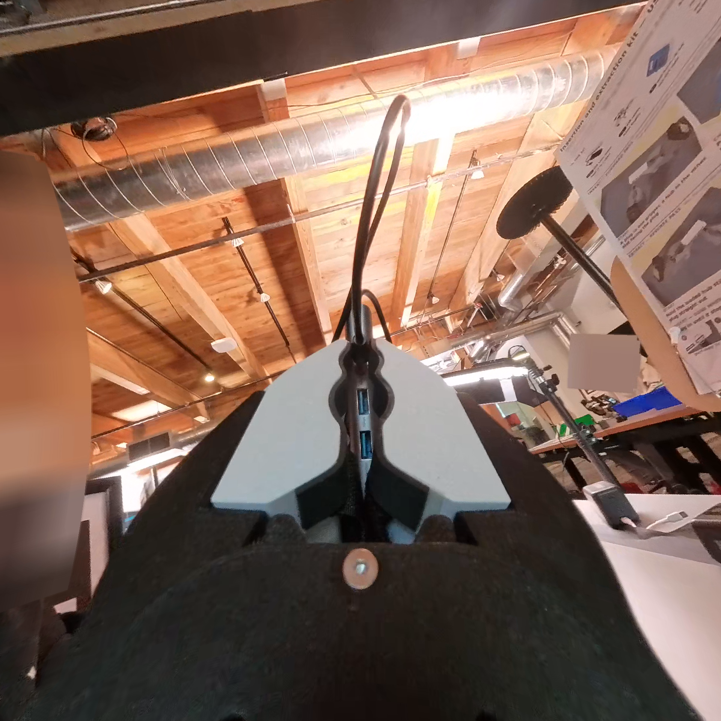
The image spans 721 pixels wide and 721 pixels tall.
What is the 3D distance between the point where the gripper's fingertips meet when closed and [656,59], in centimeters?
52.7

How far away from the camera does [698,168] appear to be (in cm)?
32.1

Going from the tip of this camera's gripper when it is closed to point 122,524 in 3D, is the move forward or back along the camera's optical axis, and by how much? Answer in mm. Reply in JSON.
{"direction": "forward", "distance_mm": 413}

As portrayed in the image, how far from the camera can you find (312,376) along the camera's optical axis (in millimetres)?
101

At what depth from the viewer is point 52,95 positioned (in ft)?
3.818

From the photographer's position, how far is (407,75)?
2232 millimetres

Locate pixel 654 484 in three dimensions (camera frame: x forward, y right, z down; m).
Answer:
(2.262, 2.197, 0.931)

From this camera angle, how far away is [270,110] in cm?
180.1

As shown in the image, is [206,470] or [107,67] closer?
[206,470]

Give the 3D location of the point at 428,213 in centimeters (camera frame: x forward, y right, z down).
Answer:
(297.8, 67.1, -144.7)

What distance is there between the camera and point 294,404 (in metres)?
0.089

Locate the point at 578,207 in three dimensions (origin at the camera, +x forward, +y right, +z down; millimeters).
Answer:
(3084, 2226, -1560)

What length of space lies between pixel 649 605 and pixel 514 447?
1.390ft

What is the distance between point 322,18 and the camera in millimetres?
1322

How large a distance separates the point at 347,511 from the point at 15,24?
7.904 ft

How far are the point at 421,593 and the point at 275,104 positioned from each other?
2.365 metres

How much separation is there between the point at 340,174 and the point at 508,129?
174.2 centimetres

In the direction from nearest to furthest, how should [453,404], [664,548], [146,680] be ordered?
[146,680]
[453,404]
[664,548]

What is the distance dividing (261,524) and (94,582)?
696 millimetres

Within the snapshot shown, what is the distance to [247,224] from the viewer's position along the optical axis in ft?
9.243

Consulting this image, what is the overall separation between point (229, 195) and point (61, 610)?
9.128 ft

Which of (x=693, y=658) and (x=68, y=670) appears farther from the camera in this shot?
(x=693, y=658)

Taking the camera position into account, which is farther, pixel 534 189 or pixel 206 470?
pixel 534 189

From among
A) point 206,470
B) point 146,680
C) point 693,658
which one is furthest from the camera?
point 693,658

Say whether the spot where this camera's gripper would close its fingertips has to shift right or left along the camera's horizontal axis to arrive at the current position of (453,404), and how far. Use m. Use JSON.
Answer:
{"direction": "right", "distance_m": 0.028}

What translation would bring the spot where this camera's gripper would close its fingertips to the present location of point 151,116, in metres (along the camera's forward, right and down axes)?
(1.762, -1.317, -1.532)

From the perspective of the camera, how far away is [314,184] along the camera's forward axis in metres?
2.695
